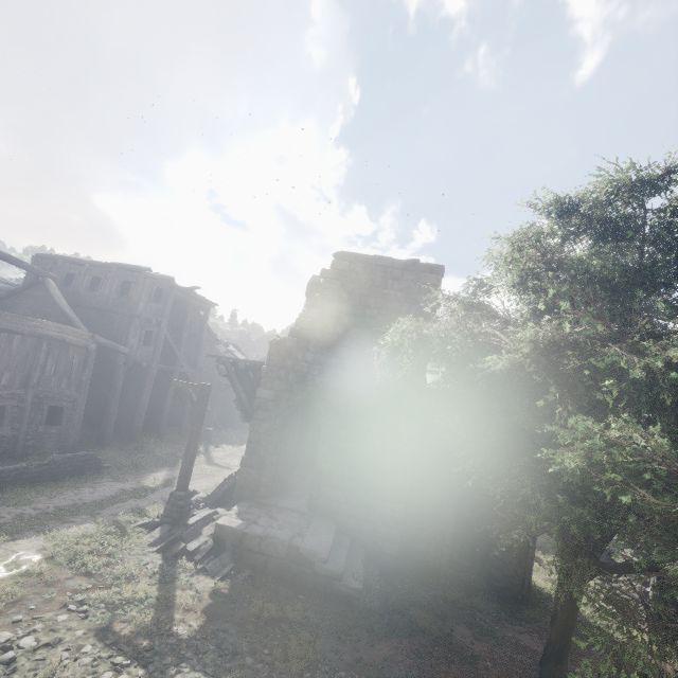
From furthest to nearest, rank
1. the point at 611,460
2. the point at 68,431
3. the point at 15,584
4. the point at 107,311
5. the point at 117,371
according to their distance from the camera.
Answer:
the point at 107,311, the point at 117,371, the point at 68,431, the point at 15,584, the point at 611,460

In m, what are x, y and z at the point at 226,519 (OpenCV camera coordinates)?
(-3.43, 5.49, 10.30)

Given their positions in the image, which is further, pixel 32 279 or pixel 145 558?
pixel 32 279

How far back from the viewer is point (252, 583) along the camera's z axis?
909 centimetres

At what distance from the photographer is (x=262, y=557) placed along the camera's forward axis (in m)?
9.76

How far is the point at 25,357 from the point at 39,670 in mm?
13511

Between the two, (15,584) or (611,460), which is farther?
(15,584)

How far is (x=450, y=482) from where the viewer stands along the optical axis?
12.7 metres

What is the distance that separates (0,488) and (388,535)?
13.1m

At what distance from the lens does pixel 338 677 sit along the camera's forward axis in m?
6.61

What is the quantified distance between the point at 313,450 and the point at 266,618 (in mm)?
10022

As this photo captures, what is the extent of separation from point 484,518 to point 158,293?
22611 mm

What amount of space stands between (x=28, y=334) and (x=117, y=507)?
882 cm

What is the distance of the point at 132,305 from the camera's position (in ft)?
67.5

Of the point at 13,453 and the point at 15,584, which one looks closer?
the point at 15,584

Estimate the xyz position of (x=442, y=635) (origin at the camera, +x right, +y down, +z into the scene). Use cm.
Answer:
(270, 773, 885)

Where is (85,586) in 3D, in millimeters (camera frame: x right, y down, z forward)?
(-5587, 5447, 7465)

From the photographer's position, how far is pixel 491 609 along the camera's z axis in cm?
1048

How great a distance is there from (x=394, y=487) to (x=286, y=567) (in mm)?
4243

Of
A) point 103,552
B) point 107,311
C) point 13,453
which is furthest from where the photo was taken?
point 107,311

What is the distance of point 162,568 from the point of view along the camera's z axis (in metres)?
8.78

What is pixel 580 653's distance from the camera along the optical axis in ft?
31.4

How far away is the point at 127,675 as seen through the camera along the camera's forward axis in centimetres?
556
